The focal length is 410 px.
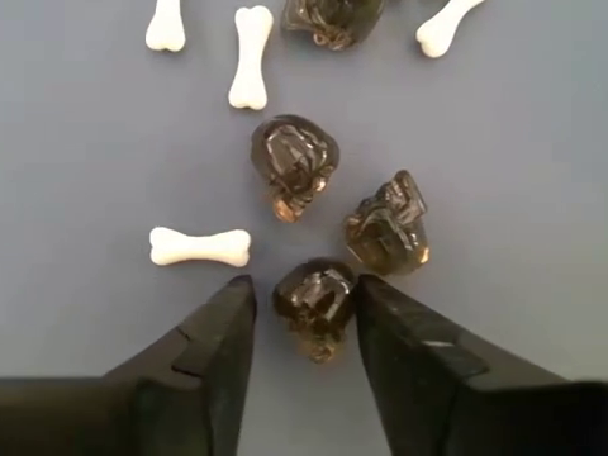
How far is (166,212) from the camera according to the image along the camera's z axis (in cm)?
10.2

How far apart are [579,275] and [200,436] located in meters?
0.111

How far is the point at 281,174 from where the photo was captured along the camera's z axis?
95 millimetres

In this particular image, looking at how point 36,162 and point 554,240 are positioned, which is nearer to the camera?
point 36,162

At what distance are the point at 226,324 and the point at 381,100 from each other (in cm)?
7.0

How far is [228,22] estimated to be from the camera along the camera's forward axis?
0.336 feet

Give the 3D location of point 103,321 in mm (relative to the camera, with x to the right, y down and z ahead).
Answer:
(-51, 24, 101)

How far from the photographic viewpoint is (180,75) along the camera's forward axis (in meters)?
0.101

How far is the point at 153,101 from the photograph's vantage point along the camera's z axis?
0.330ft

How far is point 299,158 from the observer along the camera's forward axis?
94 millimetres

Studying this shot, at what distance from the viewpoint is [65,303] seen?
10.0 cm

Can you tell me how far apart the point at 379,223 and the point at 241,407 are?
0.054 metres

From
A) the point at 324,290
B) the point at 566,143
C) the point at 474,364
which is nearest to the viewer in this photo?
the point at 474,364

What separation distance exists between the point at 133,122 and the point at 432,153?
7.8cm

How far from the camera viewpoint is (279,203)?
99 mm

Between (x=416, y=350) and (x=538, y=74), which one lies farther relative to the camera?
(x=538, y=74)

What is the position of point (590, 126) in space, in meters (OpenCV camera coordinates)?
(0.077, -0.028, 0.119)
